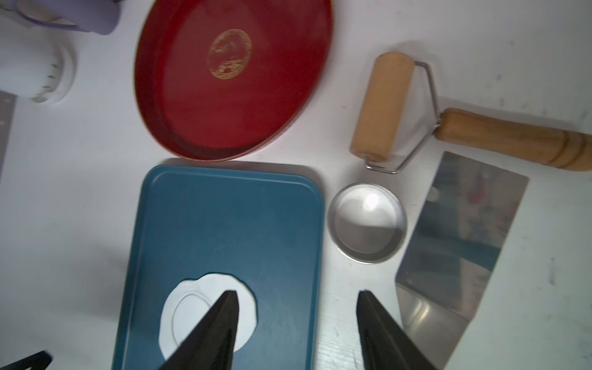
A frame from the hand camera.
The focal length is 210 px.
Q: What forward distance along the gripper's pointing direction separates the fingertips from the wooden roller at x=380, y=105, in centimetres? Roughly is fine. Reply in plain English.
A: The forward offset of the wooden roller at x=380, y=105 from the gripper's fingertips along the gripper's pointing direction is 14 cm.
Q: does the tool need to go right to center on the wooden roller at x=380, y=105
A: Yes
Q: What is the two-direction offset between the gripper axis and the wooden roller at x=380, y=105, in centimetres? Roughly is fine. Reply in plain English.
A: The sideways and vertical offset from the gripper's axis to the wooden roller at x=380, y=105 is 8 cm to the right and 6 cm up.
